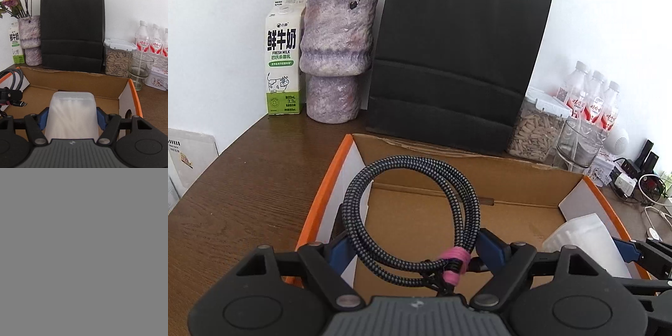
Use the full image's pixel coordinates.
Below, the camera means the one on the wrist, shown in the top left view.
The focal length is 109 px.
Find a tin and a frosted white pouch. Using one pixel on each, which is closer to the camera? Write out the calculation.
Tin: pixel (159, 80), depth ≈ 30.0 cm
Frosted white pouch: pixel (72, 109), depth ≈ 11.9 cm
Depths: 11.9 < 30.0
Answer: frosted white pouch
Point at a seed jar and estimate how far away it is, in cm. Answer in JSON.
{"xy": [118, 60], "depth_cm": 35.4}
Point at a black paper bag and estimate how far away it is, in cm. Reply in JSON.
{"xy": [72, 29], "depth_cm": 35.3}
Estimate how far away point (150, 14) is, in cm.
29.4
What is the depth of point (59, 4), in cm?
32.2
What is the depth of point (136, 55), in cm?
31.6
